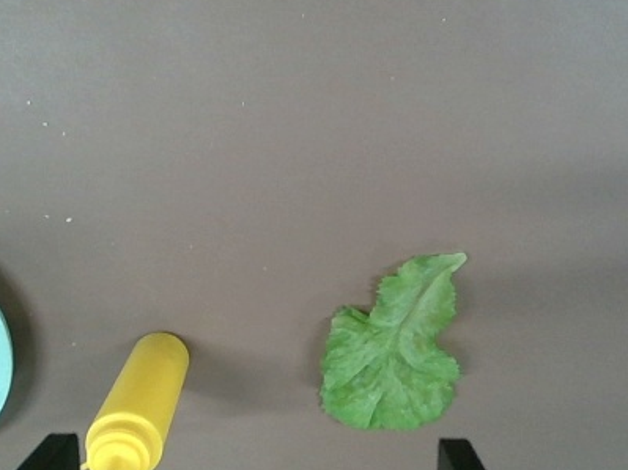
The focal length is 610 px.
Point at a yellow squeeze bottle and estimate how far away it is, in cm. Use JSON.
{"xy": [128, 433], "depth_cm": 35.8}
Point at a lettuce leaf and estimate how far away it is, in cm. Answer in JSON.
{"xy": [389, 378], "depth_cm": 50.0}
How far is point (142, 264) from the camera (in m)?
0.495
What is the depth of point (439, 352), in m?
0.481
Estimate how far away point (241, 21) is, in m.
0.450
